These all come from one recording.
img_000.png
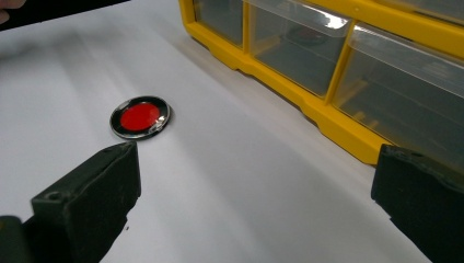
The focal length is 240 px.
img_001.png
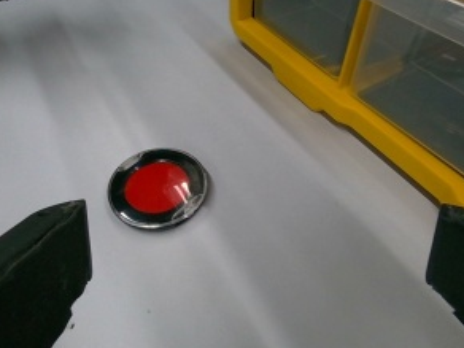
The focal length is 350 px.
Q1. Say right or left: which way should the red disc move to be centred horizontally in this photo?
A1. right

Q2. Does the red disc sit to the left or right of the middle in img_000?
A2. left

